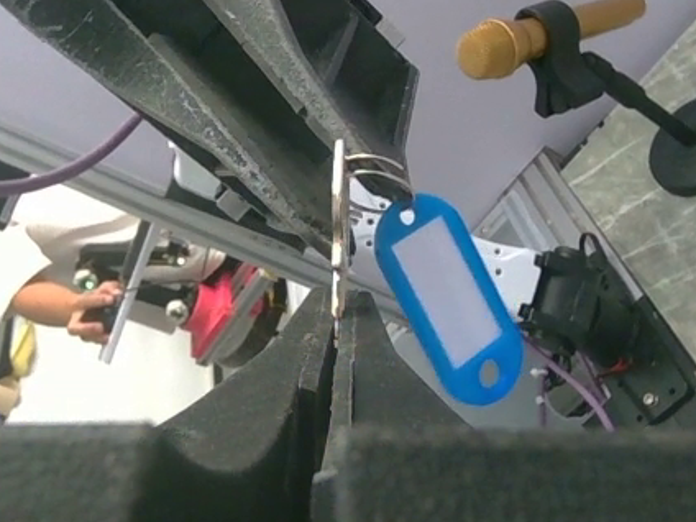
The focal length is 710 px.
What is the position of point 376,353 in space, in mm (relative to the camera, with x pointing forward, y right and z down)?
(104, 4, 13)

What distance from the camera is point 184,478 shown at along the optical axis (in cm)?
4.1

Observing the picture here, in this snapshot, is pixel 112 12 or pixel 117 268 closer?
pixel 112 12

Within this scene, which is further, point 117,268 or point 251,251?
point 117,268

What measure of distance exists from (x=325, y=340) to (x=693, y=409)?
2.015 feet

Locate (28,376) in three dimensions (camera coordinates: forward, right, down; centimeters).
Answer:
(296.6, -129.7, 46.6)

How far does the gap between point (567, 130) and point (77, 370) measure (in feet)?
8.845

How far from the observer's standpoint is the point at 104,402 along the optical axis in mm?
3038

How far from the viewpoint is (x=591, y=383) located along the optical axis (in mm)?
720

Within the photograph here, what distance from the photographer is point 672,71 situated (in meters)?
0.790

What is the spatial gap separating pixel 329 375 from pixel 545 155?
0.874 m

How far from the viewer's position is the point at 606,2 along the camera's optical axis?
0.646 m

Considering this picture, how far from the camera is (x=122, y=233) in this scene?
4.724 feet

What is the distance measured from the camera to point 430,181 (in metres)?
0.939

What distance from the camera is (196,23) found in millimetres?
184

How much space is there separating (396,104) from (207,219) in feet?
2.256

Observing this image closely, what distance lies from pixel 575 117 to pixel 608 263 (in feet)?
0.741

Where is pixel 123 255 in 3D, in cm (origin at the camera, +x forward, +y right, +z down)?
(145.7, -45.2, -1.4)

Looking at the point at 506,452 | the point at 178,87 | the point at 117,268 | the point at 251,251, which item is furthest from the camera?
the point at 117,268

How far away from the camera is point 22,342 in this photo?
10.048 ft

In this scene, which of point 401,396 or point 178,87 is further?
point 178,87

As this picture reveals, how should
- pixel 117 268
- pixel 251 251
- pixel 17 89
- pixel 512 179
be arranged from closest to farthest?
pixel 17 89
pixel 251 251
pixel 512 179
pixel 117 268

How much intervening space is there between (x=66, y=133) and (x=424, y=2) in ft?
1.405
